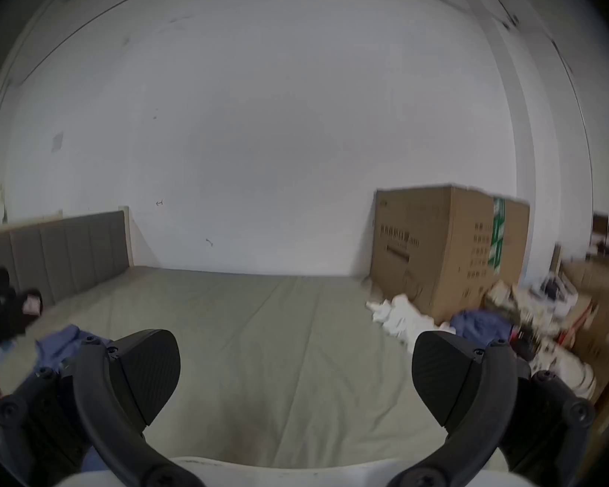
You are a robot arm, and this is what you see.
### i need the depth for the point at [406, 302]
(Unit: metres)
I'd estimate 0.708 metres.

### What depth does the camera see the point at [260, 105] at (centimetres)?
The depth is 99.3 centimetres.

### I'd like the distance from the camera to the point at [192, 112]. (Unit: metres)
Its depth is about 0.973 metres.

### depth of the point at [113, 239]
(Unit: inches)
About 34.9 inches from the camera.

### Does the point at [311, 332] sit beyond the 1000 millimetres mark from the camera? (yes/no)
no

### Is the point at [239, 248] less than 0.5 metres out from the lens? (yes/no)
no

